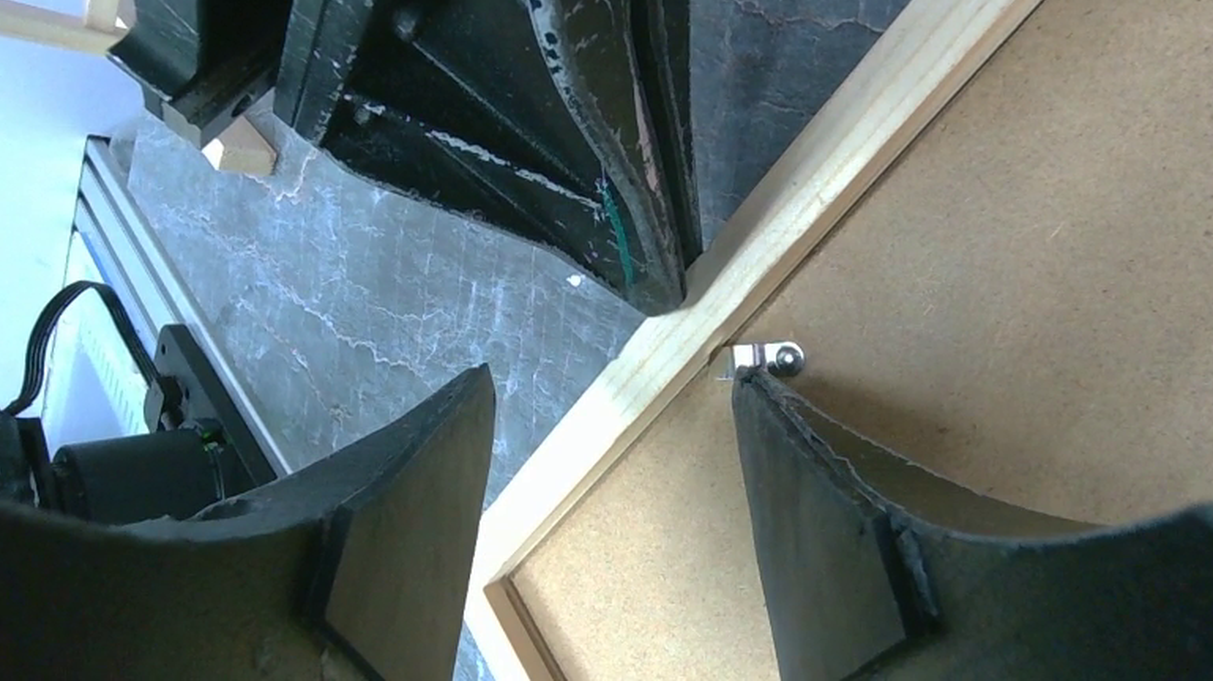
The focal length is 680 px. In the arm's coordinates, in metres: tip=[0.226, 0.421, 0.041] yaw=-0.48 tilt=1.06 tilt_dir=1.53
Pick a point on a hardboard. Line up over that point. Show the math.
Hardboard: at (1035, 311)
Spot straight below the gripper: (647, 378)
Gap right in the picture ≈ 0.078 m
Gap up in the picture ≈ 0.016 m
Picture right, in the arm's axes = (cos(yaw), sin(yaw)) = (cos(-0.48), sin(-0.48)) = (0.887, -0.462)
Picture up, in the arm's axes = (-sin(yaw), cos(yaw)) = (0.462, 0.887)
Move = gap right × picture right + gap up × picture up = 0.078 × (0.887, -0.462) + 0.016 × (0.462, 0.887) = (0.077, -0.022) m
Target = tip + move = (0.226, 0.421) + (0.077, -0.022) = (0.303, 0.399) m
Distance to move = √(0.077² + (-0.022)²) = 0.080 m
Lined up before moving (within 0.02 m)? 0.080 ≥ 0.02, so no
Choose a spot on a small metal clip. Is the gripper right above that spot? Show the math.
Small metal clip: at (780, 357)
Spot straight below the gripper: (647, 378)
Gap right in the picture ≈ 0.029 m
Gap up in the picture ≈ 0.006 m
Picture right, in the arm's axes = (cos(yaw), sin(yaw)) = (cos(-0.48), sin(-0.48)) = (0.887, -0.462)
Picture up, in the arm's axes = (-sin(yaw), cos(yaw)) = (0.462, 0.887)
Move = gap right × picture right + gap up × picture up = 0.029 × (0.887, -0.462) + 0.006 × (0.462, 0.887) = (0.028, -0.008) m
Target = tip + move = (0.226, 0.421) + (0.028, -0.008) = (0.254, 0.413) m
Distance to move = √(0.028² + (-0.008)²) = 0.029 m
Lined up (within 0.02 m)? 0.029 ≥ 0.02, so no
